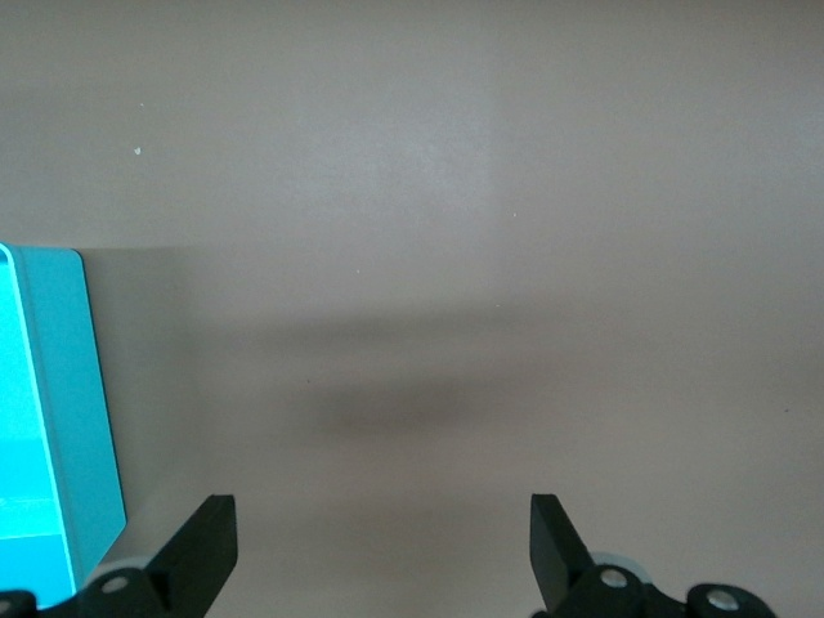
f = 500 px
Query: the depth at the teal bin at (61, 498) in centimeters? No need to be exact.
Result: I'd say 42 cm.
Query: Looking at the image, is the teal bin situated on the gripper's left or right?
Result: I'd say left.
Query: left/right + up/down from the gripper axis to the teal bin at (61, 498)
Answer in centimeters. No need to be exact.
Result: Shift 29 cm to the left and 12 cm down.
